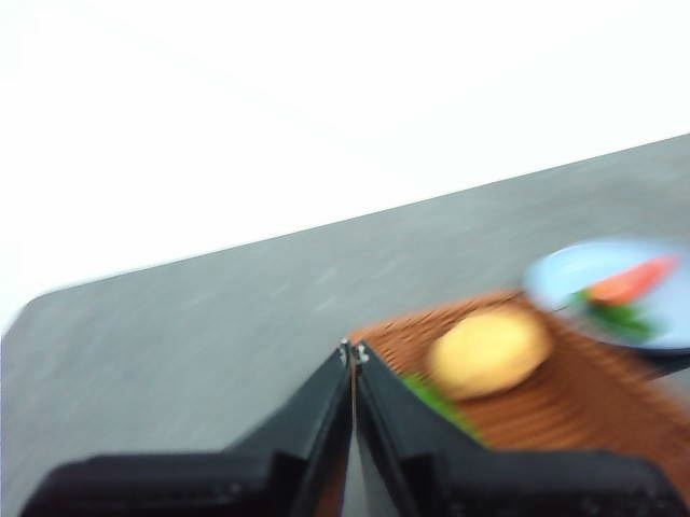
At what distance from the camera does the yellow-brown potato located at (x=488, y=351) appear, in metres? 0.379 metres
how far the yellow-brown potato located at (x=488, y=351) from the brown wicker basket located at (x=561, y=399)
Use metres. 0.073 metres
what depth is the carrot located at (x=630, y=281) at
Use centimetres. 51.2 centimetres
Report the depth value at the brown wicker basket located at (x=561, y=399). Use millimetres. 391 millimetres
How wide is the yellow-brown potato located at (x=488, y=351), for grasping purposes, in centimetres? 6.4 centimetres
